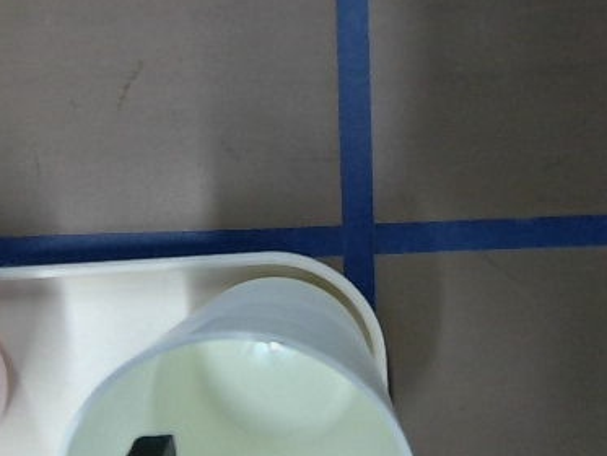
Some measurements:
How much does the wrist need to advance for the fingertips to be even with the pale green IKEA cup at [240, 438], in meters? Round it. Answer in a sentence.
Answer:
To be level with the pale green IKEA cup at [240, 438], the gripper must still advance 0.08 m.
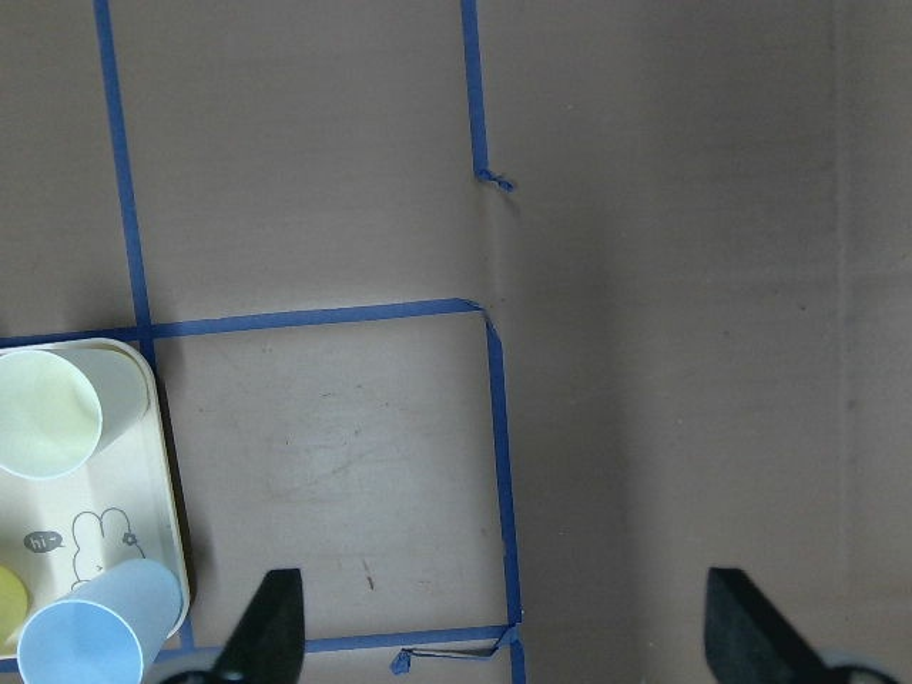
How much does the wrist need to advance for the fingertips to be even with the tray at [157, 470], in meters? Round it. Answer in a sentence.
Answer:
To be level with the tray at [157, 470], the gripper must still advance 0.30 m.
